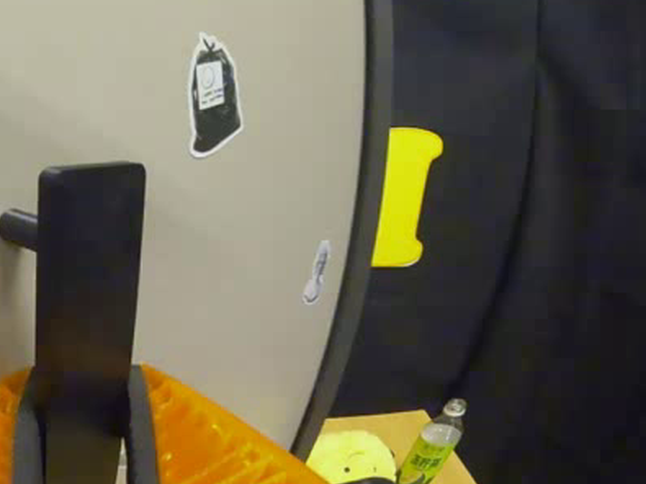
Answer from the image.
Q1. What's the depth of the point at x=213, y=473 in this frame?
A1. 3.8 in

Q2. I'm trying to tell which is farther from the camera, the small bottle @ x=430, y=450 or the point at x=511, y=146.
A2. the point at x=511, y=146

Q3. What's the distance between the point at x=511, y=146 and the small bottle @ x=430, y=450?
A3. 29.1 in

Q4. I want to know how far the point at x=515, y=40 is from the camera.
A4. 41.7 in

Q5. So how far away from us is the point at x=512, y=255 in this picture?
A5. 47.3 in

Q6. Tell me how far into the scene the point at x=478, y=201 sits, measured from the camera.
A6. 45.0 in

